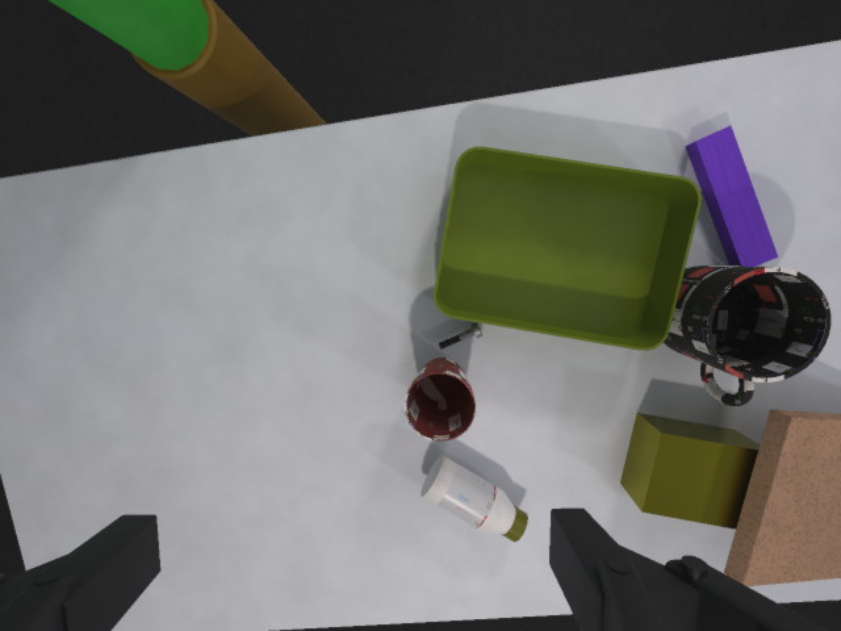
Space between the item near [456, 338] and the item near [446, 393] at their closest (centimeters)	0.9
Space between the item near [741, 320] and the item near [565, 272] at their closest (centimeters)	0.5
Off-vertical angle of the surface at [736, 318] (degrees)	89
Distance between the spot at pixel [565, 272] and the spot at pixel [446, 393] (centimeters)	16.6
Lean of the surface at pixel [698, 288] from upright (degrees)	0
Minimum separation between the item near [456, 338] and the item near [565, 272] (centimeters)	0.6
